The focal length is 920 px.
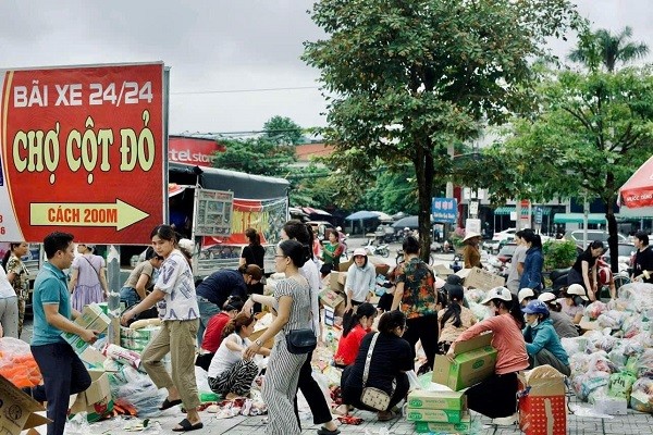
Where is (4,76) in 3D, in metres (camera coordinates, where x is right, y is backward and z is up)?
(-3.43, -9.79, 1.50)

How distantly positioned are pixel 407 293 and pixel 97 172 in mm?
3419

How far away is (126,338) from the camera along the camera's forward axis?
389 inches

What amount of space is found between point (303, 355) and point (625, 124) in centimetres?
1726

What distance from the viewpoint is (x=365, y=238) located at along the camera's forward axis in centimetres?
7106

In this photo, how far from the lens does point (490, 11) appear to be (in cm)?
1719

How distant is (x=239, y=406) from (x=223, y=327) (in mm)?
1264

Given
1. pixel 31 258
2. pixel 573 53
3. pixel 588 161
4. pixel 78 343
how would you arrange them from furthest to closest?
pixel 573 53, pixel 588 161, pixel 31 258, pixel 78 343

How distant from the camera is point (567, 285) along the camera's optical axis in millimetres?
15609

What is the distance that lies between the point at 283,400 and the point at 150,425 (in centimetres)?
185

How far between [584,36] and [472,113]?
3.63 meters

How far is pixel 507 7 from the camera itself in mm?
17438

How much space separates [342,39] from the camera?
1683 centimetres

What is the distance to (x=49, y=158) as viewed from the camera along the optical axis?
966cm

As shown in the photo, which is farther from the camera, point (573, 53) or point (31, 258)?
point (573, 53)

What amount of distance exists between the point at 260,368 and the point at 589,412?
338 cm

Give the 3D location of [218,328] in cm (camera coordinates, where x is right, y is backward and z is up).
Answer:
(-121, -1022, -124)

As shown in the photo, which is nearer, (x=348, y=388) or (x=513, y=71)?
(x=348, y=388)

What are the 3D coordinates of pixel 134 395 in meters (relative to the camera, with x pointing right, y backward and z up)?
(-1.83, -8.75, -1.70)

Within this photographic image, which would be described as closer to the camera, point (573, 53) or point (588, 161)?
point (588, 161)

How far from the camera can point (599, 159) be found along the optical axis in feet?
73.0

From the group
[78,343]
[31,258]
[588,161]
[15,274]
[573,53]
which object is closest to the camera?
[78,343]

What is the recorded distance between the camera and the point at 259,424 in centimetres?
851
